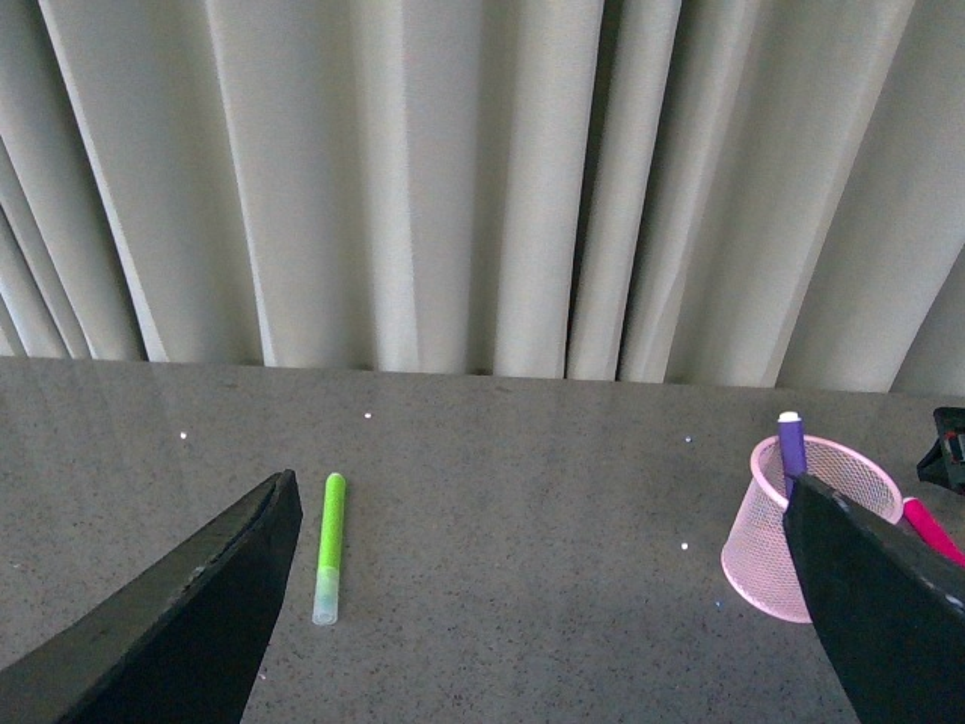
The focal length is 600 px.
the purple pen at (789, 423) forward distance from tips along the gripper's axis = 25.8cm
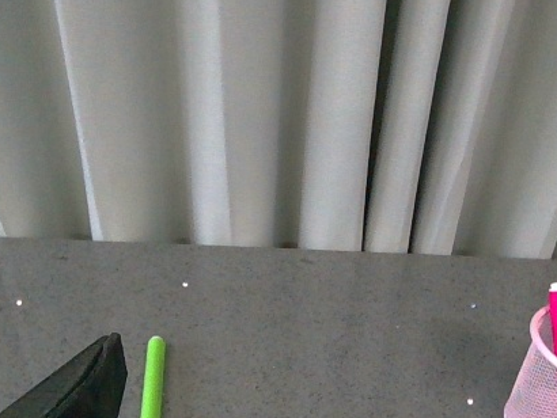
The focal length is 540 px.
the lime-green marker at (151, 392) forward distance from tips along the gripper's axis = 24.3cm
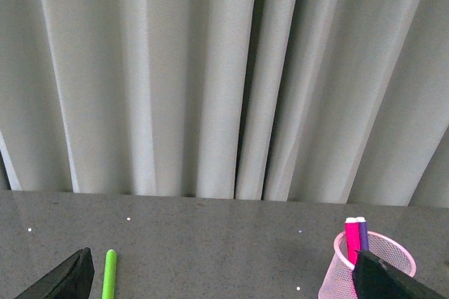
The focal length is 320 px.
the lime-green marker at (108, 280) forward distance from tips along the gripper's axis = 24.7cm
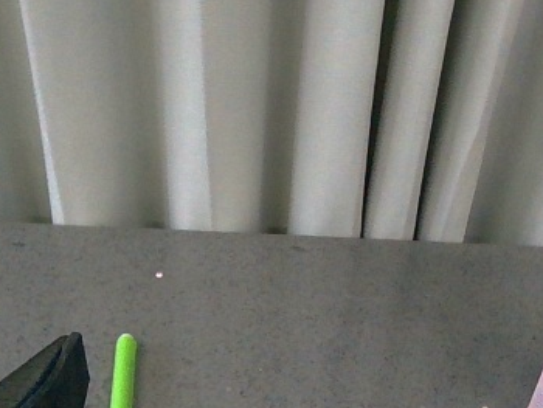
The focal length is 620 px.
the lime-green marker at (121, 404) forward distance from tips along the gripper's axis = 24.1cm
